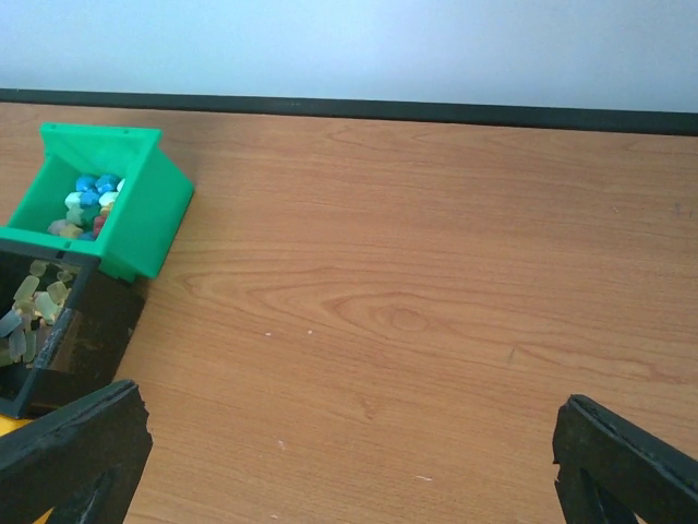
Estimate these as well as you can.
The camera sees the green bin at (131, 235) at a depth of 353 mm.
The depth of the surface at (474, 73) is 384 mm.
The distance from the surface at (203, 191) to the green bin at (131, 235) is 97 mm.
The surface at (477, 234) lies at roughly 346 mm from the camera.
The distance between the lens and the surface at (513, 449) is 278 mm.
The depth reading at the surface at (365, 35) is 376 mm.
